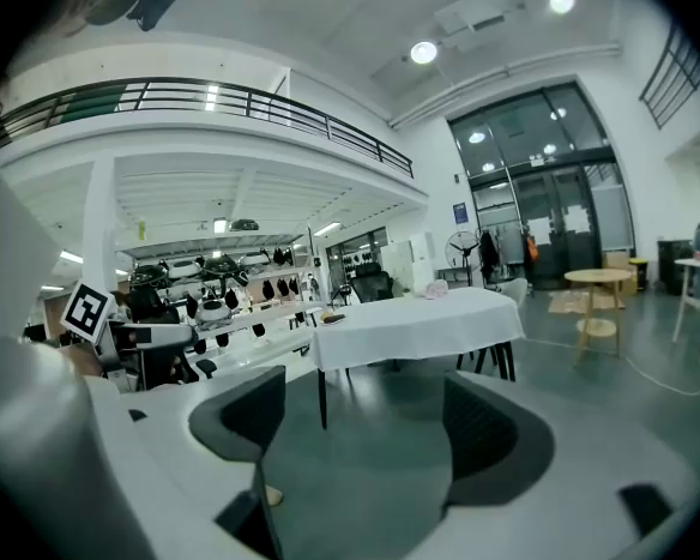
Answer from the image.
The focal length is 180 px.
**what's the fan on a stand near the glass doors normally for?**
Moving air to cool the room

**Please give distance of point (420, 125) from the table at (417, 323). No need to be exact. Answer in a sentence.**
The real-world distance between point (420, 125) and the table at (417, 323) is approximately 541 cm.

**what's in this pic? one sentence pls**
A wide fisheye shot from a gripper of a large workshop-like room with a white-covered table, equipment racks, a mezzanine and glass doors.

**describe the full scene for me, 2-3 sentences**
A fisheye view of a high-ceilinged indoor workspace with a green floor and a mezzanine with a dark railing. A table with a white cloth stands in the middle, with racks of equipment behind it on the left and tall glass doors and a small round wooden table on the right. Gripper jaws with black pads fill the bottom of the frame.

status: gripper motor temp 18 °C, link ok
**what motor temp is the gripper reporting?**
18 °C

